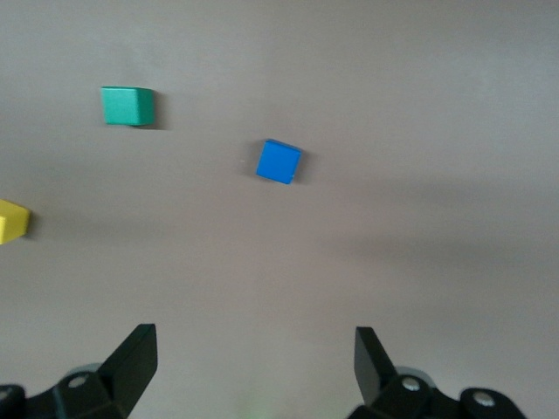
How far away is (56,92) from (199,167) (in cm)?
23.7

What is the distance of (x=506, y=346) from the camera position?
579 millimetres

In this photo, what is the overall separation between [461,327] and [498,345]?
0.074 meters

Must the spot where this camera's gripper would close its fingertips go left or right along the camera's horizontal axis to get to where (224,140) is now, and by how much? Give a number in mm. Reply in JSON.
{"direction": "left", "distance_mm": 76}

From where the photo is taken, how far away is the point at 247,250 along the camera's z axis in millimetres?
554

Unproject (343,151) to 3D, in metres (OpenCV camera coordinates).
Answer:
(0.092, -0.088, 0.501)

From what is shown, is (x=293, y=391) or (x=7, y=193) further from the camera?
(x=293, y=391)

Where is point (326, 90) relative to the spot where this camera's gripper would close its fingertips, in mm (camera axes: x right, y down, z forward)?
(74, -231, 314)

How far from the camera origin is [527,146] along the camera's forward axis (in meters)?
0.485

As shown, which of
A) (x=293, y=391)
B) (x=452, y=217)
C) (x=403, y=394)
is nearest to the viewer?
(x=403, y=394)

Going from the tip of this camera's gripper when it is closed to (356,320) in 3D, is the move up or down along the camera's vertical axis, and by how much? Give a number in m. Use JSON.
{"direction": "down", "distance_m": 0.129}

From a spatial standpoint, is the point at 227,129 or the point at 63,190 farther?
the point at 63,190

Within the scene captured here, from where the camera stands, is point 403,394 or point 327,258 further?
point 327,258

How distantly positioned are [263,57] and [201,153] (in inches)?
6.51

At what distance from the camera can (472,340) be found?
0.579m

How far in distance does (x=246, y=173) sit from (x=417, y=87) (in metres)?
0.273

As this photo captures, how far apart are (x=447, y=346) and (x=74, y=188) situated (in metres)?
0.682

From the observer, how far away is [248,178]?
20.49 inches

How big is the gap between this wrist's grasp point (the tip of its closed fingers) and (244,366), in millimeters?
514

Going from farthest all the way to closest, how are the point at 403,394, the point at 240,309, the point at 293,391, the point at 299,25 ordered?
the point at 293,391 → the point at 240,309 → the point at 299,25 → the point at 403,394

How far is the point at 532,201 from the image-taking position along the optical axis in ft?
1.662

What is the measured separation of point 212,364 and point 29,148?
478mm

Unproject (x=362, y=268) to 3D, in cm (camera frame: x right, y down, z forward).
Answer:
(13.1, 9.4, 55.2)

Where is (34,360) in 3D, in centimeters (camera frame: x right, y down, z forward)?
(-47.7, 28.8, 64.5)

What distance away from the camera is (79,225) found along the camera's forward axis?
0.559m

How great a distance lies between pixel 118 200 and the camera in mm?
542

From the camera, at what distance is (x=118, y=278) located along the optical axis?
22.99 inches
